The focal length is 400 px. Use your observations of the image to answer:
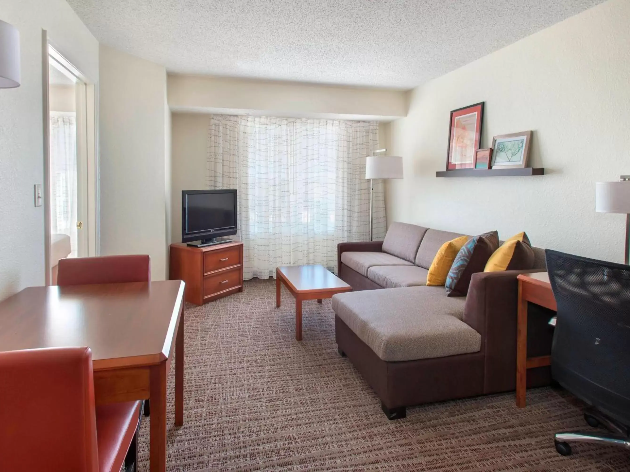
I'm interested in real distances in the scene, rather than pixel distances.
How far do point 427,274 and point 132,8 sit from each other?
3.02 meters

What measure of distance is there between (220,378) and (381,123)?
429 cm

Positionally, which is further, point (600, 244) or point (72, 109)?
point (72, 109)

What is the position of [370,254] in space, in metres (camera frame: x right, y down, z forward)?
(0.64, 0.21, 4.64)

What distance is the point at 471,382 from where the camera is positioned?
7.34 ft

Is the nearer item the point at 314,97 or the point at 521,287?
the point at 521,287

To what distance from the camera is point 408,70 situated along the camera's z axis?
4176mm

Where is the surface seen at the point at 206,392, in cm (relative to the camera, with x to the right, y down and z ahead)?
(-65, 94, 236)

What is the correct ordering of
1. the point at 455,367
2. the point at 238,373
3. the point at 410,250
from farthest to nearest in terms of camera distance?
1. the point at 410,250
2. the point at 238,373
3. the point at 455,367

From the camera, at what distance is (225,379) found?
2.53m

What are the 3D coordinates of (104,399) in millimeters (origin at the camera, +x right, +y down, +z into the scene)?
(-586, 455, 1089)

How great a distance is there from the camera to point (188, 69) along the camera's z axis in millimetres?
4126

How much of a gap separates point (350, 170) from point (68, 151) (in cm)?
341

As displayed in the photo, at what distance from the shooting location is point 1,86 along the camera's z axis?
1.47 metres

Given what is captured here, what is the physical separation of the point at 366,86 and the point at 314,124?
88cm

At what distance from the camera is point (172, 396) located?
2312mm

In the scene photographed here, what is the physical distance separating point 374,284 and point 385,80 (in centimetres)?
237

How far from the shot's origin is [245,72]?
4.25 m

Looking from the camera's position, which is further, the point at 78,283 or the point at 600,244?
the point at 600,244

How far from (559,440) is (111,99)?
413cm

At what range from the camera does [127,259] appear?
6.61ft

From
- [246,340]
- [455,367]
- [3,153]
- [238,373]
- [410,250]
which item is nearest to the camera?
[3,153]

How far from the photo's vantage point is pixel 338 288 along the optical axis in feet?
10.7
